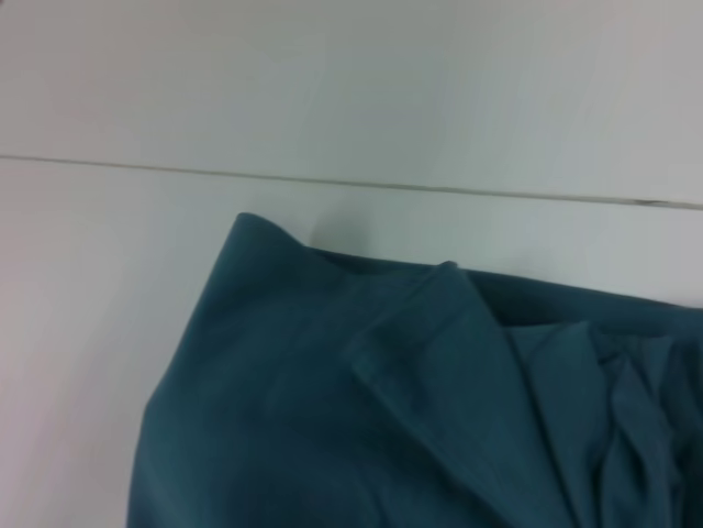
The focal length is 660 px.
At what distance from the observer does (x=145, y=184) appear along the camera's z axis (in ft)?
1.663

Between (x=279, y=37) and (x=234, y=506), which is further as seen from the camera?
(x=279, y=37)

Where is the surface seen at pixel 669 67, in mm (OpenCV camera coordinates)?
(178, -114, 385)

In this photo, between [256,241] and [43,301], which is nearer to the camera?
[256,241]

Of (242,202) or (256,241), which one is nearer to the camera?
(256,241)

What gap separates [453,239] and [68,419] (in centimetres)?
26.4

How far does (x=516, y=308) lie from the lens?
342mm

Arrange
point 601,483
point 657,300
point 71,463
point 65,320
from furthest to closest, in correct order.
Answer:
point 65,320, point 71,463, point 657,300, point 601,483

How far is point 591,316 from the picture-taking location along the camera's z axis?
32.5 cm

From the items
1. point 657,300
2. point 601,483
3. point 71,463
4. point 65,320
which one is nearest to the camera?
point 601,483

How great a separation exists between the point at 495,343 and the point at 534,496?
6.3 cm

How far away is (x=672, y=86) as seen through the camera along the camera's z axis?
1.240ft

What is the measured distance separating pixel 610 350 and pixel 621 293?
56 millimetres

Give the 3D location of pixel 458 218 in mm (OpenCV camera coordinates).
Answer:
(59, -28, 388)

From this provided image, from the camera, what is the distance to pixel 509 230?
371mm

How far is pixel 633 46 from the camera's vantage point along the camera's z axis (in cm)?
40.1

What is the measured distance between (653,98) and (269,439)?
0.281m

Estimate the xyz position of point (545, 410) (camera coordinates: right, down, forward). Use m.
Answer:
(0.074, 0.057, 0.265)

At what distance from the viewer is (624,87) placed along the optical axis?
1.278 ft

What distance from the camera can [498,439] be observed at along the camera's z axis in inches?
10.41

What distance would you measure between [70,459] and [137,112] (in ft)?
0.940

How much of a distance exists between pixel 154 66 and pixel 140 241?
0.613 feet

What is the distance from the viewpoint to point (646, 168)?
0.359 meters
